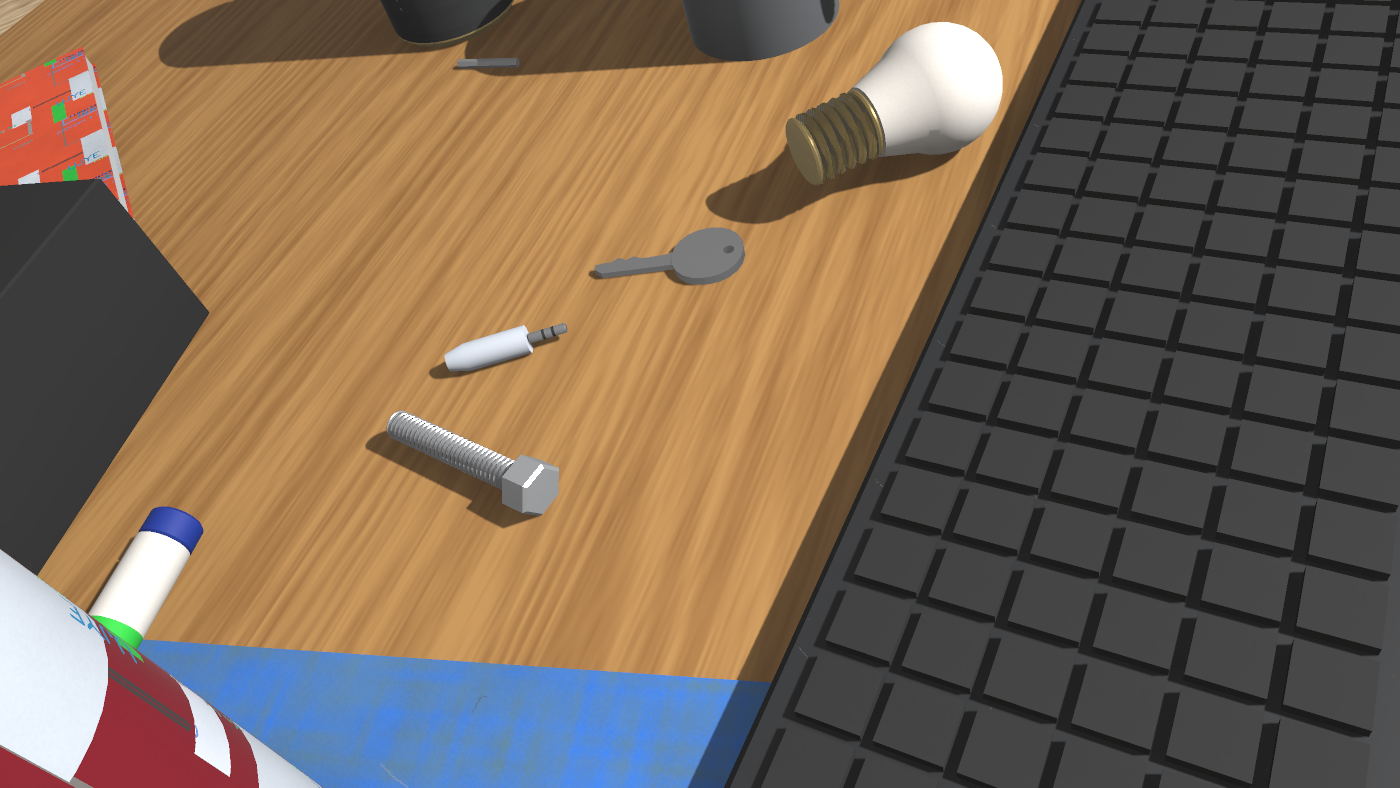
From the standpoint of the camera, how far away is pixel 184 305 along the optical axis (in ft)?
1.329

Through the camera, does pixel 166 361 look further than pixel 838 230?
Yes

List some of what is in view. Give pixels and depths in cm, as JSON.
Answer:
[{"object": "bolt", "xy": [469, 457], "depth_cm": 32.1}, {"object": "plug", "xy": [498, 347], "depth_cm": 35.6}]

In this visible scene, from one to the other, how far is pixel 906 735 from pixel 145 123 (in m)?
0.504

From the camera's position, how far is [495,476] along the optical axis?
31.5 centimetres

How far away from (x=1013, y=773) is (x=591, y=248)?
0.244 m

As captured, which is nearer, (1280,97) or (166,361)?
(1280,97)

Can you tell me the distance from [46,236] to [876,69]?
0.939 feet

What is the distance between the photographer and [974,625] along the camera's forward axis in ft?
0.796

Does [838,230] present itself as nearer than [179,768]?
No

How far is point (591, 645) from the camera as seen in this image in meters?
0.282

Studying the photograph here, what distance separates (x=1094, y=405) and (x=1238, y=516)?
0.148ft

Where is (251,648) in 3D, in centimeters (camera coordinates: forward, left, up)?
(30.6, 13.2, -7.5)

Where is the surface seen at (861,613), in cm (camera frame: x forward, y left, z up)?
(25.1, -3.9, -5.3)

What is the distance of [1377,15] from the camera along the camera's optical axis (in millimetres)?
350

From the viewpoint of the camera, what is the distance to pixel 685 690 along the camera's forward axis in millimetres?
267

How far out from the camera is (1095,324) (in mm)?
293

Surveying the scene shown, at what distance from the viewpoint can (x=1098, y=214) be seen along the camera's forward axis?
319mm
